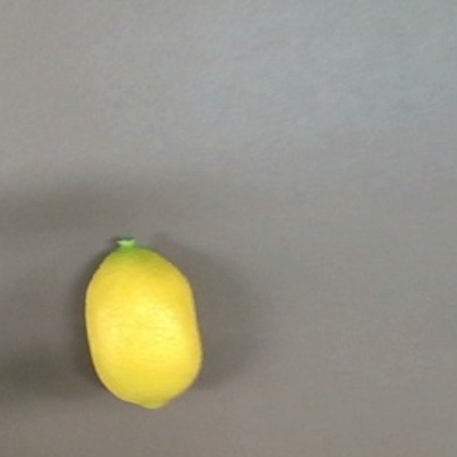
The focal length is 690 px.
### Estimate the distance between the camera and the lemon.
Approximately 13.7 inches.

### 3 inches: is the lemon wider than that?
Nope.

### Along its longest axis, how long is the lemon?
Maybe 3.6 inches.

